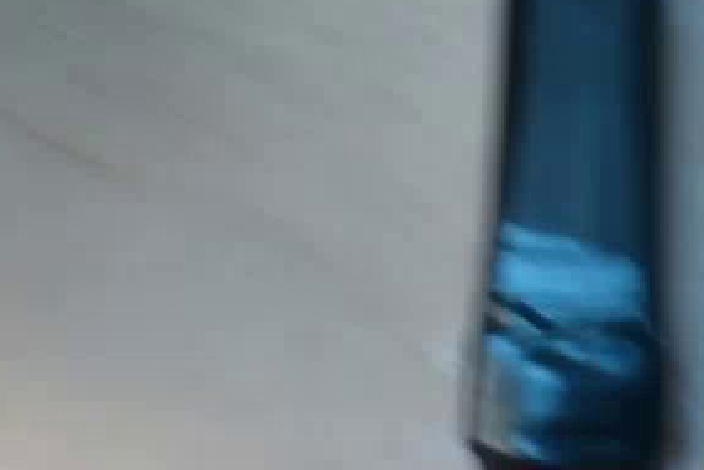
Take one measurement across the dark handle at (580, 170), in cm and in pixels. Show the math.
Real span ~ 1.9 cm
Edge pixels: (499, 169), (657, 171)
Apparent span = sqrt((657 - 499)**2 + (171 - 169)**2) = 158 px
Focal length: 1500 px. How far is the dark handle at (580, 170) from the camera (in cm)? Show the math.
Distance from the camera = focal length * real span / apparent span = 1500 * 1.9 / 158 = 18.0 cm
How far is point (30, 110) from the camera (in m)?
0.222
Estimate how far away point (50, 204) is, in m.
0.221
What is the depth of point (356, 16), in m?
0.218
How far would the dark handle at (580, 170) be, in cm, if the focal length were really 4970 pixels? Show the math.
Distance from the camera = focal length * real span / apparent span = 4970 * 1.9 / 158 = 59.8 cm
